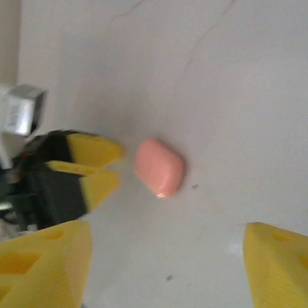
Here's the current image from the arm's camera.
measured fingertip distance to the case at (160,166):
17.6cm
